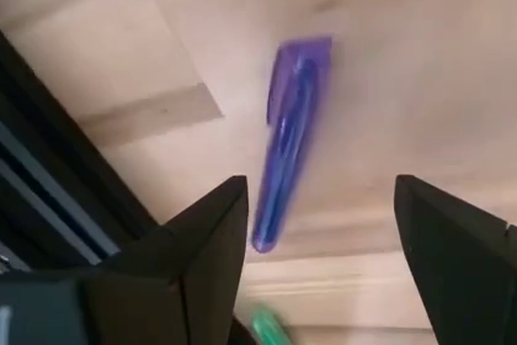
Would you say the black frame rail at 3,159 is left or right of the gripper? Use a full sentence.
The side of the gripper that the black frame rail at 3,159 is on is the left.
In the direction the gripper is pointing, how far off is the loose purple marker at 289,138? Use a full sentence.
The along-axis distance from the fingertips to the loose purple marker at 289,138 works out to 1 centimeter.
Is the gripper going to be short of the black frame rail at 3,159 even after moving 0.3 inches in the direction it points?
yes
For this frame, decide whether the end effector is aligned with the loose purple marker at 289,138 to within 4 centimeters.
yes
